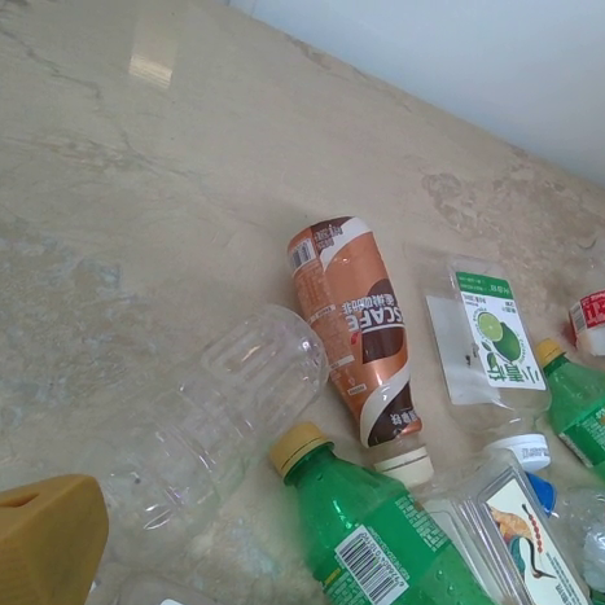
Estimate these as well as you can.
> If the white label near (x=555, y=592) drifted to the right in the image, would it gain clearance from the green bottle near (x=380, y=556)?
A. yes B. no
A
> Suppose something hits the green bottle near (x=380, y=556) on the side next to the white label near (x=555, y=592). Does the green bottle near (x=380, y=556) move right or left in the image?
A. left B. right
A
